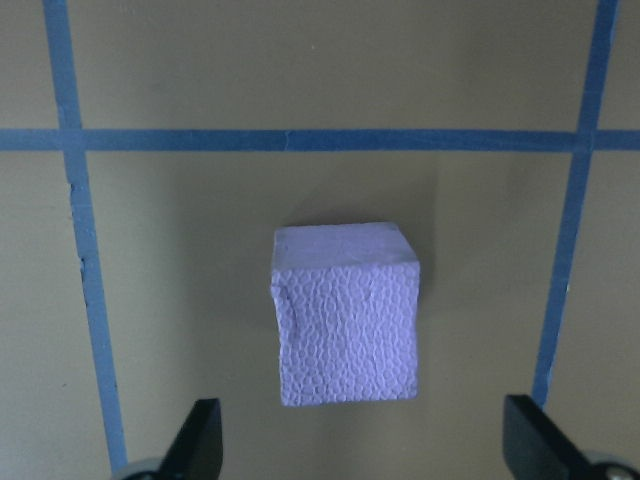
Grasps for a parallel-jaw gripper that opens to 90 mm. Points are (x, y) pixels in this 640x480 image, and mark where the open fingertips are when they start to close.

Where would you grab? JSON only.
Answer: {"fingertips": [[257, 310], [426, 298]]}

